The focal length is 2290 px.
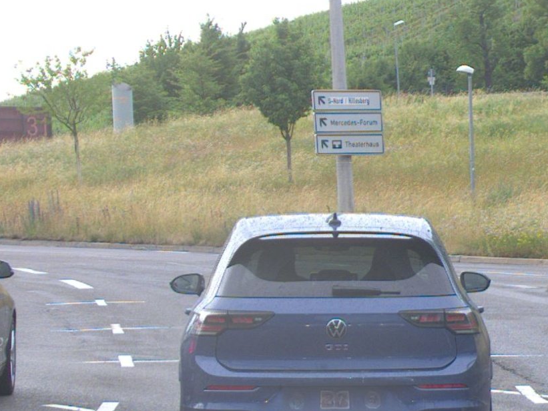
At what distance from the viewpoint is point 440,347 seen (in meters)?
11.8

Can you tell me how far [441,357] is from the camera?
38.7ft

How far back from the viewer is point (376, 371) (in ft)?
38.7

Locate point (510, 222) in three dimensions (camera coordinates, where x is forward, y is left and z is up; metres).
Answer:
(49.36, -5.11, -0.37)

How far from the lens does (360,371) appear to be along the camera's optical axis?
11.8 metres

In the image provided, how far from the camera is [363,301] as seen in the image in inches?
465

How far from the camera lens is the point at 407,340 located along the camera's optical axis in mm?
11752

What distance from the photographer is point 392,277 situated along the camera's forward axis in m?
11.9

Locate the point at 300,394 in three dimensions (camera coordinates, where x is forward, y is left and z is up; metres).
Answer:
(11.75, -0.13, -0.97)

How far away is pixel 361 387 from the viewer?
462 inches

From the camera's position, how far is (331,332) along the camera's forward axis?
38.6ft
